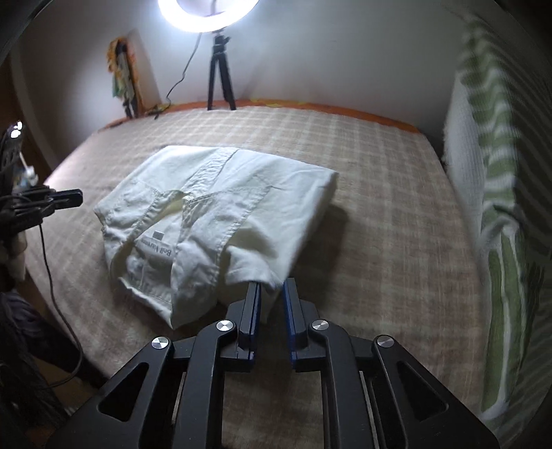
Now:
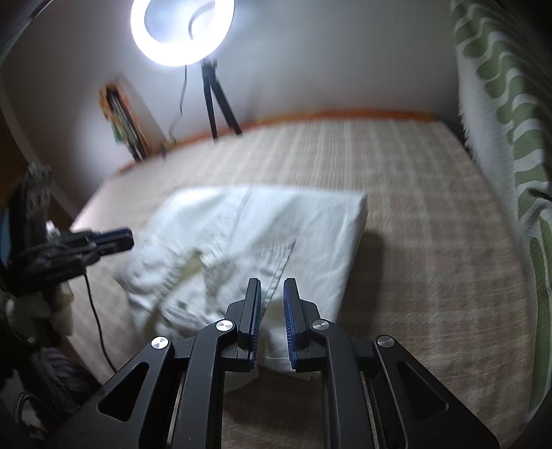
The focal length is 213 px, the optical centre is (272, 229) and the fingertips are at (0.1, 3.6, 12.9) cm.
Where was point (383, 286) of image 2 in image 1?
[341, 251]
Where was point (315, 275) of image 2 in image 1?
[282, 220]
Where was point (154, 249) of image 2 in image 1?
[138, 188]
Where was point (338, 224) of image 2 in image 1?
[309, 185]
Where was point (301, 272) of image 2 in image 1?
[270, 216]
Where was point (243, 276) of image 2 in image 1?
[219, 207]
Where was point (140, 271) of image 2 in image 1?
[121, 207]
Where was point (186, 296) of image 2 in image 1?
[162, 229]
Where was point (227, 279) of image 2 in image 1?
[204, 212]
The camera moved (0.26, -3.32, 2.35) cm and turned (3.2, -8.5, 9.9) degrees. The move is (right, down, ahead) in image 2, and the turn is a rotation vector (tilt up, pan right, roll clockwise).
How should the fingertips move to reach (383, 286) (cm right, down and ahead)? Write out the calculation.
Match in image 1: (341, 251)
Lens distortion: too large to triangulate
Depth ≈ 16.9 cm
Right of the camera ≈ 10.0 cm
Down from the camera ≈ 5.2 cm
From the fingertips = (right, down, depth) - fingertips = (10.0, 5.2, 16.9) - (0.1, 3.6, 12.9) = (9.9, 1.6, 4.0) cm
Between the fingers? no
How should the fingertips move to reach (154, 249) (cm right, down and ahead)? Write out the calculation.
Match in image 1: (138, 188)
Lens distortion: too large to triangulate
Depth ≈ 22.2 cm
Right of the camera ≈ -13.8 cm
Down from the camera ≈ 2.4 cm
From the fingertips = (right, down, depth) - fingertips = (-13.8, 2.4, 22.2) - (0.1, 3.6, 12.9) = (-13.9, -1.2, 9.3) cm
Between the fingers? no
